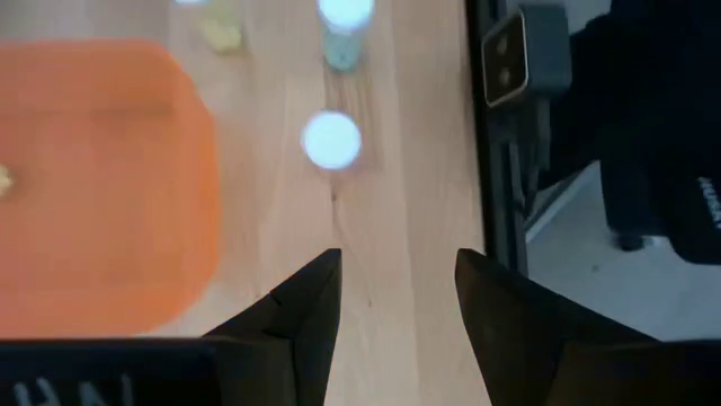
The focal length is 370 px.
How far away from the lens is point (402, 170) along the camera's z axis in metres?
0.24

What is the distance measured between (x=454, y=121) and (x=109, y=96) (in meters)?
0.21

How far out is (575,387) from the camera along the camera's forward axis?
0.05 meters

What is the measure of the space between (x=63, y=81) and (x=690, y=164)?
622 millimetres

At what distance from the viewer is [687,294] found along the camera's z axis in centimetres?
106.9

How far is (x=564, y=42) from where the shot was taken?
18.8cm

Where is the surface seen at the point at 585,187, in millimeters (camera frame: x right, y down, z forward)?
(630, -55, 1030)

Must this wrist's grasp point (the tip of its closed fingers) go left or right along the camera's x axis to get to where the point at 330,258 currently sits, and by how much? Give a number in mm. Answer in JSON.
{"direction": "left", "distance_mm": 19}

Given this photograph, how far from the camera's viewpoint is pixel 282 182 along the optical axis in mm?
230

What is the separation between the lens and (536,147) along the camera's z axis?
200 mm

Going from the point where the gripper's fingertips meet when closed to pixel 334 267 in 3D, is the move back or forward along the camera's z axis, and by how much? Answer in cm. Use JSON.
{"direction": "back", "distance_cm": 1.8}

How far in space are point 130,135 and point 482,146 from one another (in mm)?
224

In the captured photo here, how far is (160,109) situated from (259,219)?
0.300 feet

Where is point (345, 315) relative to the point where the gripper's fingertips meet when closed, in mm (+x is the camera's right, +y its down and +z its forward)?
(-22, 49, 121)

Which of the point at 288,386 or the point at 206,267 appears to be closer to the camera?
the point at 288,386

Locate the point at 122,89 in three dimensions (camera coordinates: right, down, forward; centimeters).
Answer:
(-13.5, -6.6, 20.2)

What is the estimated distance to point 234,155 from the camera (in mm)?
228

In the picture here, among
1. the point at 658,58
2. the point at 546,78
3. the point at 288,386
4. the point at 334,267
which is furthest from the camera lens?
the point at 658,58

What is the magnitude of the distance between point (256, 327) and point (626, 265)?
1280 mm

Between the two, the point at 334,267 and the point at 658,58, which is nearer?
the point at 334,267

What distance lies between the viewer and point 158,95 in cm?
21.5

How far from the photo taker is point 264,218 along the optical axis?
0.23m

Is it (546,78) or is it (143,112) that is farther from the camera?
(143,112)

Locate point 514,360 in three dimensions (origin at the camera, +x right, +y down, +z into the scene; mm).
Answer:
(30, 30, 72)

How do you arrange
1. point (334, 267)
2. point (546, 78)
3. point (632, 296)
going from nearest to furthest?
point (334, 267) → point (546, 78) → point (632, 296)

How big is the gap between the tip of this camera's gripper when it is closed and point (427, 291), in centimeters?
13.4

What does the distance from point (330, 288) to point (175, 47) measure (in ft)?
0.70
